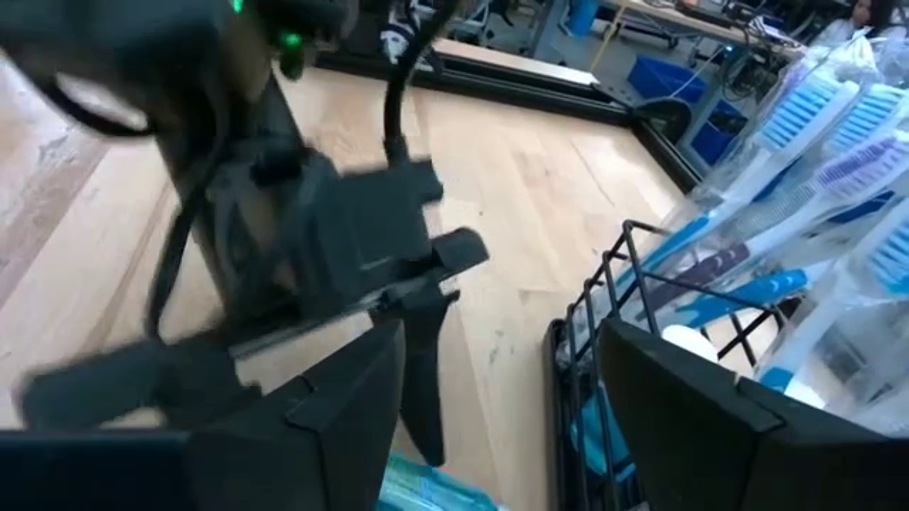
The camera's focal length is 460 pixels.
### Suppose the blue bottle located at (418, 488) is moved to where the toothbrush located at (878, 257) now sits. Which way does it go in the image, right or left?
Right.

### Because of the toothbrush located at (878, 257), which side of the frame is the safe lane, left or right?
Left.

